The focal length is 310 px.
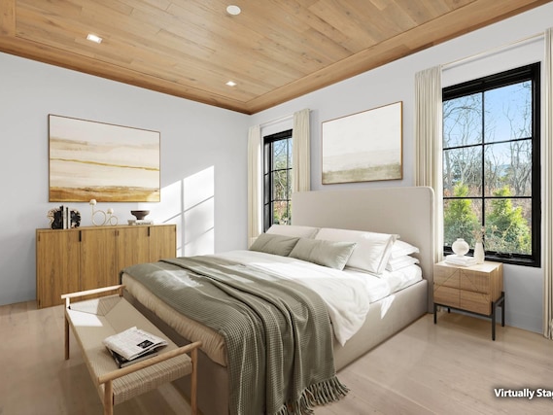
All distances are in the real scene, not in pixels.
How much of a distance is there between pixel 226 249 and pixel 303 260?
8.38ft

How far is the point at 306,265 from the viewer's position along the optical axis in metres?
2.79

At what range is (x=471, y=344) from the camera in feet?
7.91

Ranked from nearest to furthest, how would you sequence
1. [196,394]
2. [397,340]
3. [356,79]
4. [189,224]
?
[196,394], [397,340], [356,79], [189,224]

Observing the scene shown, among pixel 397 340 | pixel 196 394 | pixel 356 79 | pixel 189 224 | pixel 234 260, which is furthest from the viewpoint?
pixel 189 224

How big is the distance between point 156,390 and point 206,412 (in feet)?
1.52

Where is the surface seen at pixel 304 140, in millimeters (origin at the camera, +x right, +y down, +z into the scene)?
(402, -953, 4441)

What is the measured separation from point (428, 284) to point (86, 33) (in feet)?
13.4

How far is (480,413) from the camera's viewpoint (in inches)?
64.3

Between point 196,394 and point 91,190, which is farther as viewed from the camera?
point 91,190

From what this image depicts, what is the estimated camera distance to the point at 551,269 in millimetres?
2443

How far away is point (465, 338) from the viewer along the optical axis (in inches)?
98.8

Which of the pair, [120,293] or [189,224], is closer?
[120,293]

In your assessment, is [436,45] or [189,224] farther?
[189,224]

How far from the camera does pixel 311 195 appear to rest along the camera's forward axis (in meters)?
4.20

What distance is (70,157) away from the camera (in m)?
3.81

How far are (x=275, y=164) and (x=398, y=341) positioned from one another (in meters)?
3.49

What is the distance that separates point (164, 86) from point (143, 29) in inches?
58.6

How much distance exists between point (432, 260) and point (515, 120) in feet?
4.83

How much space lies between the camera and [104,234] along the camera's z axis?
371 cm

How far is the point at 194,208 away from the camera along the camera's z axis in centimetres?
495

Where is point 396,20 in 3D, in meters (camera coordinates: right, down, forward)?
(1.06, -1.65, 2.74)

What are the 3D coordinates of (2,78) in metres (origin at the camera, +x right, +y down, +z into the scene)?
(-2.92, -1.38, 3.41)
